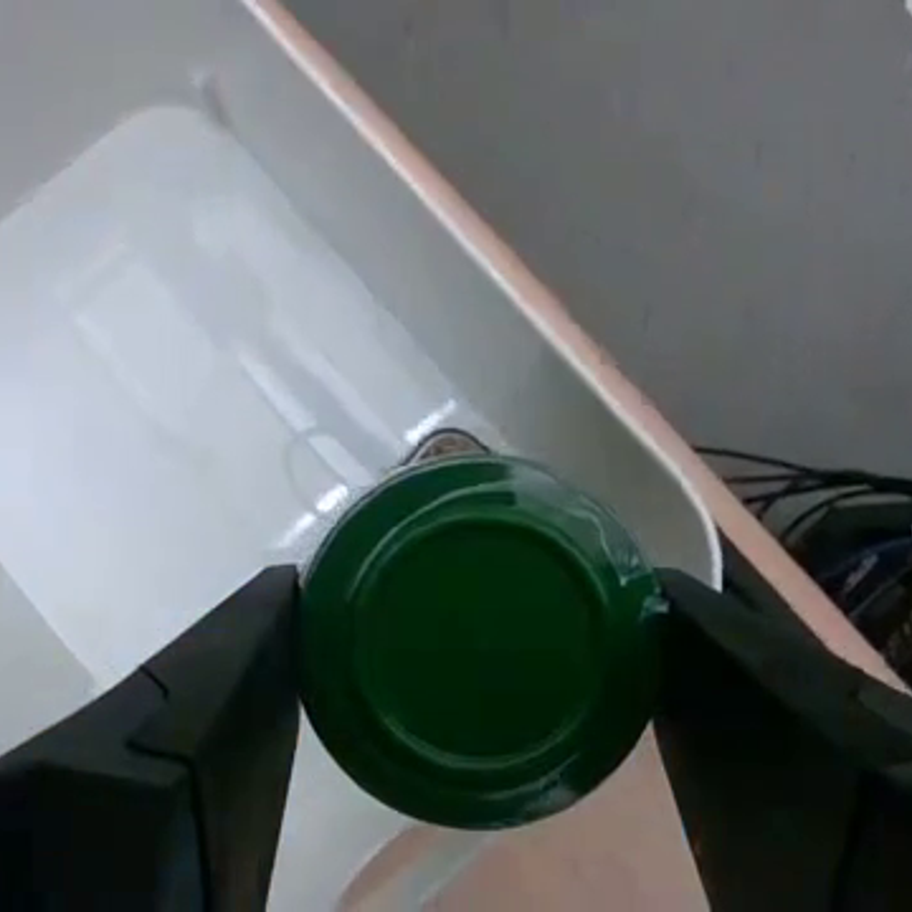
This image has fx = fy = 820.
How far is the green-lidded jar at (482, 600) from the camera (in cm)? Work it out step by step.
True size ~ 4.3 cm
Opposite edges: (482, 457), (482, 827)
Apparent size = 827 - 457 = 370 px
Distance from the camera = focal length * true size / apparent size = 820 * 4.3 / 370 = 9.5 cm
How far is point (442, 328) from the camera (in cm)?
18.9
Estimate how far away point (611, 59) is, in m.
1.086
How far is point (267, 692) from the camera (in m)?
0.082
